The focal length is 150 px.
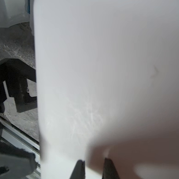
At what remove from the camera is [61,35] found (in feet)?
0.292

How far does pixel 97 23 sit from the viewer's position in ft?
0.257

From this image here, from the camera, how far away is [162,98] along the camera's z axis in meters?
0.074

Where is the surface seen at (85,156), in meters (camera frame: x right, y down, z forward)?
(-0.002, 0.041, 0.103)

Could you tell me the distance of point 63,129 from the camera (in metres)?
0.106

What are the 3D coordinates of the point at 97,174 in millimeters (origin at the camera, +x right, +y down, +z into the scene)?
(5, 51, 102)

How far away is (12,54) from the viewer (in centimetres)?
30.5

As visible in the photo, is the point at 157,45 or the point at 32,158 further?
the point at 32,158

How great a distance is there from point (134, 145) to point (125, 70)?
0.131ft

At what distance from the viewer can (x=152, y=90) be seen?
0.076 m

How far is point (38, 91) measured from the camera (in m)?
0.110

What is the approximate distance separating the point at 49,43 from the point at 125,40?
0.047 m

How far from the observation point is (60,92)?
0.329 feet

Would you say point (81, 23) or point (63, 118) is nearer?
point (81, 23)

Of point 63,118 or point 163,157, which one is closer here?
point 163,157

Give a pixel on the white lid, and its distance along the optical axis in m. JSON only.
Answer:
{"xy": [168, 54], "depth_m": 0.068}

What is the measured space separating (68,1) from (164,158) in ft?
0.306
